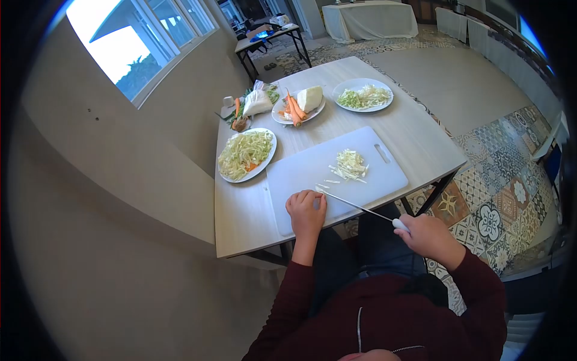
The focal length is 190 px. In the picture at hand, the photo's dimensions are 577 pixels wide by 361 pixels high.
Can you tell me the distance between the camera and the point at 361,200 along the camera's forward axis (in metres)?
0.421

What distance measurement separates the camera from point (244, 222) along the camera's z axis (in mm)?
507

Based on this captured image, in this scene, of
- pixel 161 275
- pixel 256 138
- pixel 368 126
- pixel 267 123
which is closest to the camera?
pixel 161 275

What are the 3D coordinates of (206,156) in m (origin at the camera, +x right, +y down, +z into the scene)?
(-0.347, -0.118, 0.690)

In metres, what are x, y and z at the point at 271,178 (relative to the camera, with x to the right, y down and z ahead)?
(-0.058, -0.019, 0.543)

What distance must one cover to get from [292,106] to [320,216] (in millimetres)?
439

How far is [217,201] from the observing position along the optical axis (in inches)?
22.83

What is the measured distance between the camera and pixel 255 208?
20.23 inches

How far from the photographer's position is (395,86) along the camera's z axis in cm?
57.6

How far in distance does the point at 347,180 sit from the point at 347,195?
0.041 m

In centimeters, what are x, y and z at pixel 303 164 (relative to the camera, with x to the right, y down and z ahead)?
(3.5, -5.9, 52.9)

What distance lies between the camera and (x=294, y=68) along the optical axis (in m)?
2.351

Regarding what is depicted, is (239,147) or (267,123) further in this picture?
(267,123)

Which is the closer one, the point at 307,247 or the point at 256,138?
the point at 307,247

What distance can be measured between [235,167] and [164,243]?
1.081 ft

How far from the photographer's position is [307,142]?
1.878 ft

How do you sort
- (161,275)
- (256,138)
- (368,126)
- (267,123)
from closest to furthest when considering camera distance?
(161,275), (368,126), (256,138), (267,123)

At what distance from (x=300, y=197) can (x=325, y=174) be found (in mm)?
109

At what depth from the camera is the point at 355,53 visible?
2.155m

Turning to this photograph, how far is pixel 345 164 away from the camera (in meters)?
0.464

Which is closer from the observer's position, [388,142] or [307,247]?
[307,247]

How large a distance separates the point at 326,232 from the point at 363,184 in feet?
0.876

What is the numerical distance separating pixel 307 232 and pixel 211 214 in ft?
1.064
